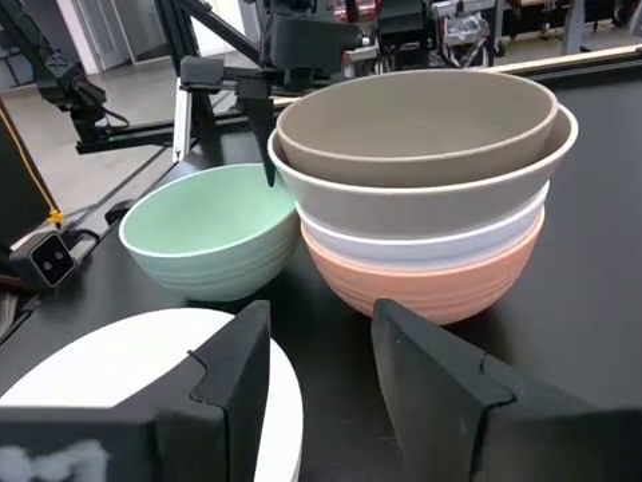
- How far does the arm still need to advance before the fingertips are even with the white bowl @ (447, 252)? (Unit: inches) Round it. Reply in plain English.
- Along the gripper's pointing direction, the white bowl @ (447, 252) lies ahead of the fingertips by 3 inches.
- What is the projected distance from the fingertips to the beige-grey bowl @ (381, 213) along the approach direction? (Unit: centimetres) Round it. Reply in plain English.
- The forward distance from the fingertips along the approach axis to the beige-grey bowl @ (381, 213) is 8 centimetres.
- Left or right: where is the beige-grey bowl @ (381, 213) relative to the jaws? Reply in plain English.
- Measured against the claw, the beige-grey bowl @ (381, 213) lies right.
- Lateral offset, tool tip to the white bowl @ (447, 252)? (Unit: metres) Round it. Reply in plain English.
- Relative to the jaws, the side-to-side position of the white bowl @ (447, 252) is 0.07 metres to the right.
